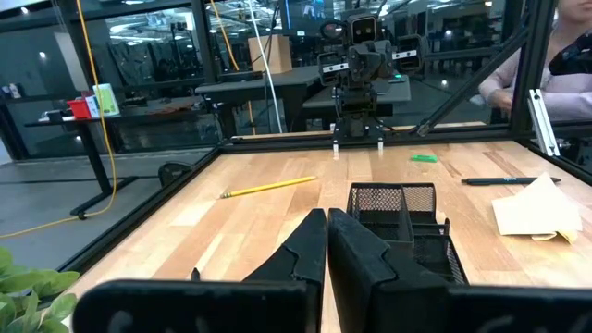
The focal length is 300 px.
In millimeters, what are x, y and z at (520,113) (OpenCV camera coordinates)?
(499, -128, 666)

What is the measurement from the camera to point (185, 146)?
12.416 ft

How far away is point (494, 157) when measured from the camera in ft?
2.00

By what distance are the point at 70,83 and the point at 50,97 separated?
13.65 inches

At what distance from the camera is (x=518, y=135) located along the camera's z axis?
68.3 cm

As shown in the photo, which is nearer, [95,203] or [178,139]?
[95,203]

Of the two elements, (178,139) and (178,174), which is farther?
(178,139)

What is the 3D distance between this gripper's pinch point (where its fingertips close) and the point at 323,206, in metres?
0.39

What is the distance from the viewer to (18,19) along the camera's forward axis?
3538mm

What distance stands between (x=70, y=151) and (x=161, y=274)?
4583 mm

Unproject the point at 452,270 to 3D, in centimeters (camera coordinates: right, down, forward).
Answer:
(16.0, 10.5, 30.9)

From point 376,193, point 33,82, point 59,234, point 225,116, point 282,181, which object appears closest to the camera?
point 376,193

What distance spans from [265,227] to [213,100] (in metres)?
0.88

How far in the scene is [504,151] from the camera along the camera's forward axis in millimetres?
637

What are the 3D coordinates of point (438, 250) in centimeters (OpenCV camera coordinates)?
(15.4, 8.8, 32.7)

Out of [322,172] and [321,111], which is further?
[321,111]

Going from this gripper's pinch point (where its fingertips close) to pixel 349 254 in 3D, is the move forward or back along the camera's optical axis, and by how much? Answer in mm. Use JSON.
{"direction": "back", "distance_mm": 35}

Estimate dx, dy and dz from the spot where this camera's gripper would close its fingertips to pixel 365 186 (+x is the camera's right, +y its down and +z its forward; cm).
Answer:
(6.3, -0.1, 21.7)

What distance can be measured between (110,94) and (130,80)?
151.0 centimetres

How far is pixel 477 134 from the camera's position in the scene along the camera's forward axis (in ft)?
2.33

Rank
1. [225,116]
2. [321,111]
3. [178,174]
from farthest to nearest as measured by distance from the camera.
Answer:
[225,116]
[321,111]
[178,174]

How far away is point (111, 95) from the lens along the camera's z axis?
2210 millimetres

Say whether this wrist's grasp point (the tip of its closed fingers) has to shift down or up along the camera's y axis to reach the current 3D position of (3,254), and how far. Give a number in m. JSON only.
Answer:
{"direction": "down", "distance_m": 0.037}

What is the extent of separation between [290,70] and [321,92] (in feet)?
0.90

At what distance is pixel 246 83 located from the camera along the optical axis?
114.7 cm

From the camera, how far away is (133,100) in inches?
99.77

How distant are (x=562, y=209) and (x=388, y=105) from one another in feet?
2.24
